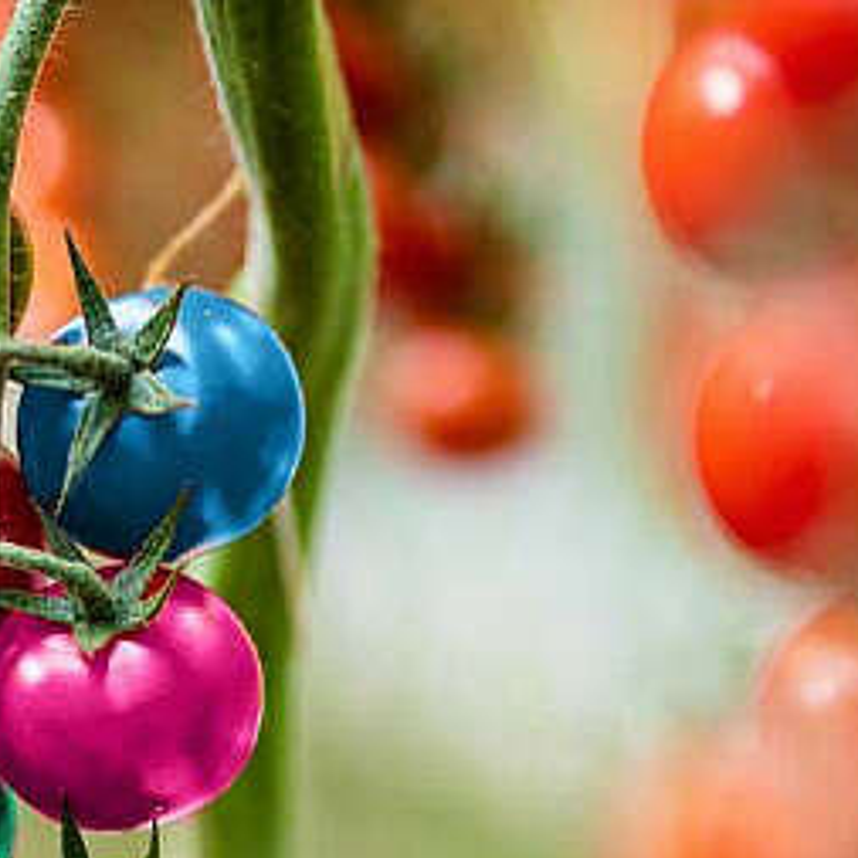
The spot at pixel (x=459, y=249) — depth? (in millimeters) A rough figure will do.
Answer: 537mm
Depth of the purple tomato at (x=123, y=713) from the viewer? (in millimeters) A rough figure will do.
Answer: 342mm
Could you estimate how far the blue tomato at (x=178, y=442) is from the camera? (in millimeters) A rough figure will do.
Answer: 344mm
Tell me how far into the scene the spot at pixel (x=45, y=429) sits, measured from the camera. (in millimeters) A rough figure will do.
Answer: 349mm
Distance, the blue tomato at (x=178, y=442) to the purple tomato at (x=123, y=713)? (in millimeters) A rough figure will do.
Answer: 27mm
At what distance from the camera does the spot at pixel (x=154, y=493) appear? (in millimeters) A rough figure will do.
Answer: 346mm
Find the distance between the spot at pixel (x=5, y=646) and the camera. (in millimeters) A rough figure will do.
Answer: 350mm
